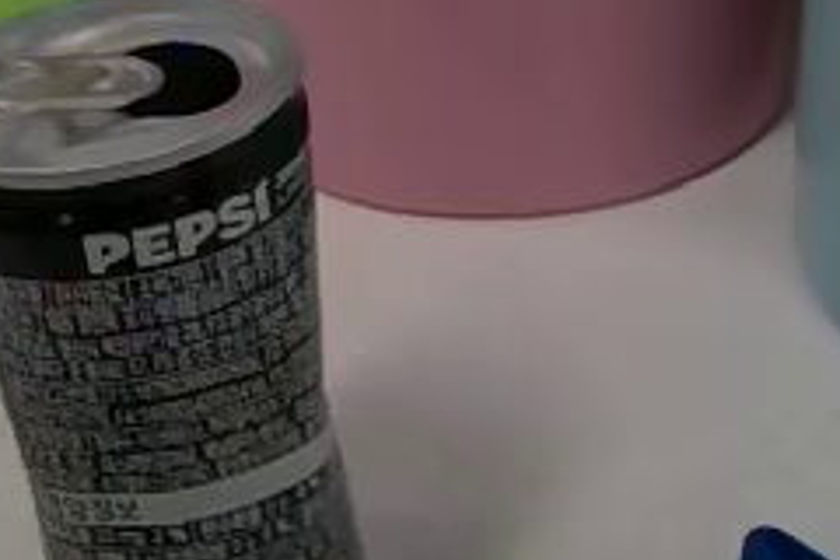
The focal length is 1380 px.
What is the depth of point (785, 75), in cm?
33.3
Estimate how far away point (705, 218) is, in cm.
30.9
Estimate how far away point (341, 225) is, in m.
0.327
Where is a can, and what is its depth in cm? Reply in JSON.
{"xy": [131, 236], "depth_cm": 16.2}
